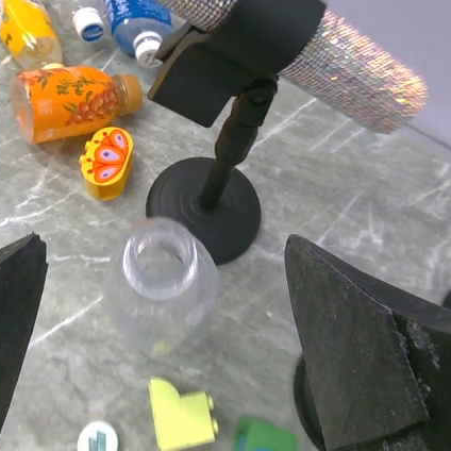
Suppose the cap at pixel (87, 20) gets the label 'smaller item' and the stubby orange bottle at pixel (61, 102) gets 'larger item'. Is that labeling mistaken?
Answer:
No
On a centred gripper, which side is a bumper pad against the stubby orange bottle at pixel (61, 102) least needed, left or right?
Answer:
Right
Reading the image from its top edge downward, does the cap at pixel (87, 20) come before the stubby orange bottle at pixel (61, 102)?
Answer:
Yes
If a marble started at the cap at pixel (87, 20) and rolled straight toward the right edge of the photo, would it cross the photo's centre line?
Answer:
Yes
